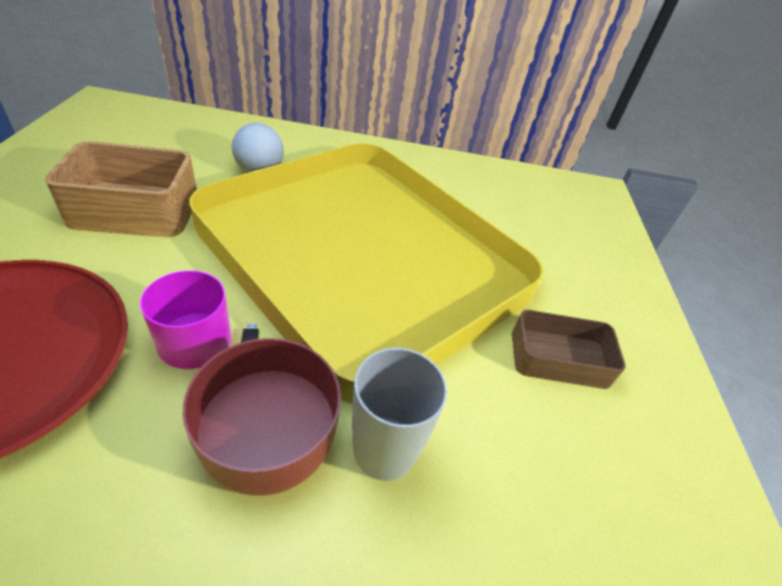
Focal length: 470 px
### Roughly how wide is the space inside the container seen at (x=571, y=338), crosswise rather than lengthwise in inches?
approximately 2.0 inches

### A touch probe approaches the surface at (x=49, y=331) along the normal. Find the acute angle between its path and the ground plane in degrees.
approximately 90°

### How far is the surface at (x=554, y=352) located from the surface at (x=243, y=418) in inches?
approximately 10.9 inches

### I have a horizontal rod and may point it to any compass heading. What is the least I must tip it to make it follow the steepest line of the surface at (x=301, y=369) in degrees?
approximately 84°

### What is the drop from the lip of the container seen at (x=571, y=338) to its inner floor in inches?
approximately 1.0 inches

